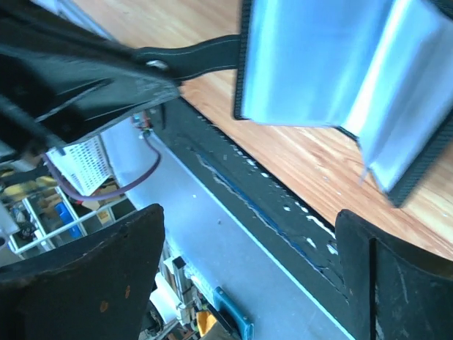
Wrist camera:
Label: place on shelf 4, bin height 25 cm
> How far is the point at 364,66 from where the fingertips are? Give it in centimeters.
Approximately 11.2 cm.
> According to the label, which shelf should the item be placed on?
Shelf 4
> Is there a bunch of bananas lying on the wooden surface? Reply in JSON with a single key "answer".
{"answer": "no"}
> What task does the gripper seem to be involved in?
Handling a shiny blue item with black edges
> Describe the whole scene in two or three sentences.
A dark gripper is seen over a light wooden surface, where a shiny blue item with black edges sits near the top right. A dark strip runs diagonally along the edge of the wood, next to a grey-blue area. Cluttered items, including a white perforated container and a purplish cable, are visible at the lower left.
